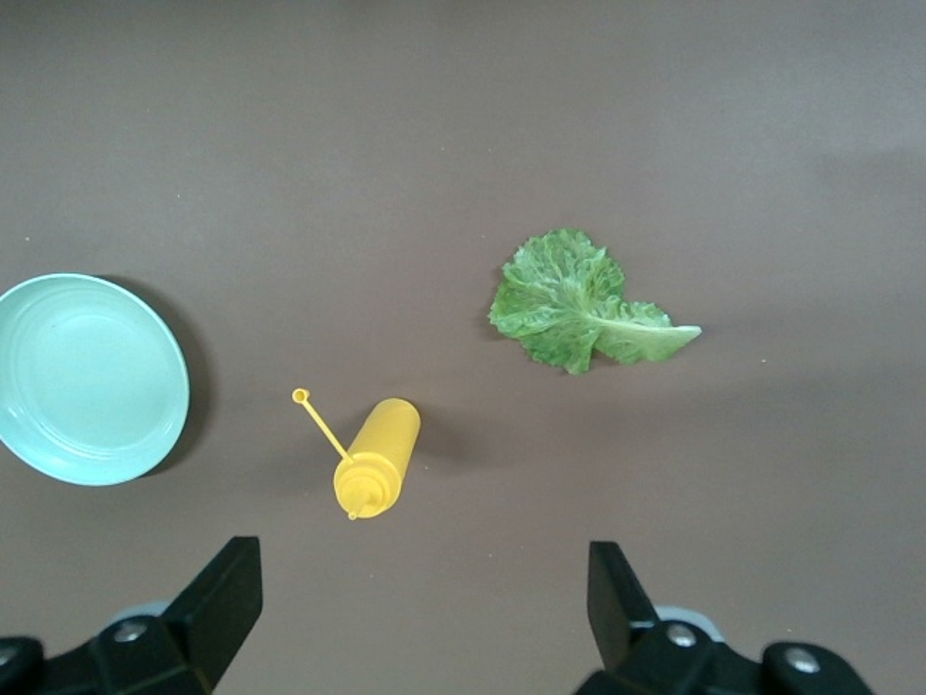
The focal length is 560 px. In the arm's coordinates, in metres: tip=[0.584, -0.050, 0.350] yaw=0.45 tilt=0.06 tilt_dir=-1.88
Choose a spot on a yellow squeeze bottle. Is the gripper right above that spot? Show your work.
Yellow squeeze bottle: at (374, 464)
Where the gripper would land: (467, 352)
Error right in the image ≈ -0.061 m
Error up in the image ≈ -0.054 m
Image right, in the arm's axes = (cos(yaw), sin(yaw)) = (cos(0.45), sin(0.45)) = (0.900, 0.435)
Image up, in the arm's axes = (-sin(yaw), cos(yaw)) = (-0.435, 0.900)
Move = error right × image right + error up × image up = -0.061 × (0.900, 0.435) + (-0.054) × (-0.435, 0.900) = (-0.031, -0.075) m
Goal = tip + move = (0.584, -0.050) + (-0.031, -0.075) = (0.553, -0.125) m
Length of the move = √((-0.031)² + (-0.075)²) = 0.081 m
Lined up (within 0.02 m)? 0.081 ≥ 0.02, so no
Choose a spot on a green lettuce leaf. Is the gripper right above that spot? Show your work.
Green lettuce leaf: at (560, 304)
Where the gripper would land: (467, 352)
Error right in the image ≈ 0.083 m
Error up in the image ≈ 0.045 m
Image right, in the arm's axes = (cos(yaw), sin(yaw)) = (cos(0.45), sin(0.45)) = (0.900, 0.435)
Image up, in the arm's axes = (-sin(yaw), cos(yaw)) = (-0.435, 0.900)
Move = error right × image right + error up × image up = 0.083 × (0.900, 0.435) + 0.045 × (-0.435, 0.900) = (0.055, 0.077) m
Goal = tip + move = (0.584, -0.050) + (0.055, 0.077) = (0.639, 0.027) m
Length of the move = √(0.055² + 0.077²) = 0.095 m
Lined up (within 0.02 m)? 0.095 ≥ 0.02, so no
